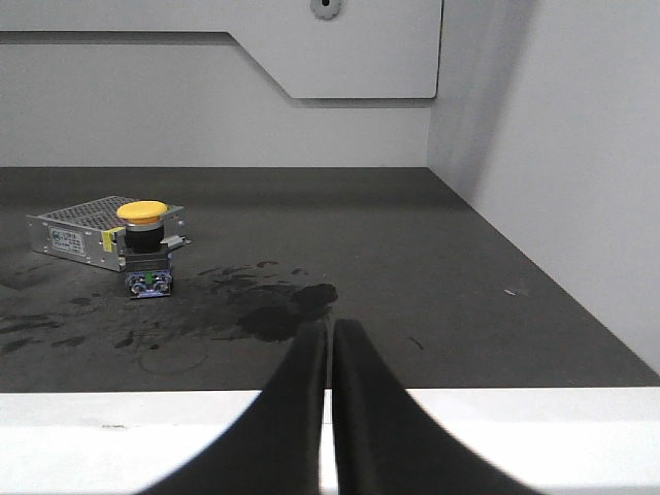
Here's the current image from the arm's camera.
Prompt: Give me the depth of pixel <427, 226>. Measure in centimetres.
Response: Approx. 62.1 centimetres.

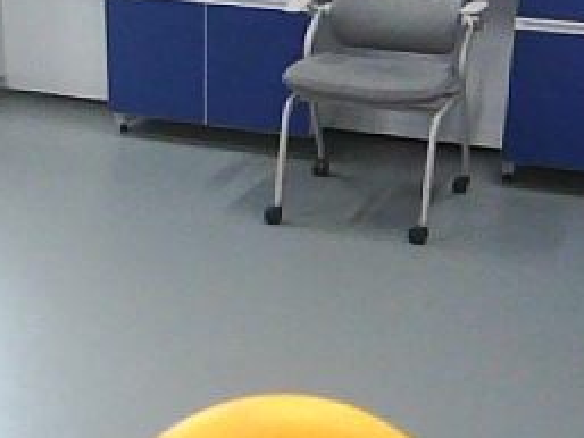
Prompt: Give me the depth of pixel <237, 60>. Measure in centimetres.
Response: Approx. 393.3 centimetres.

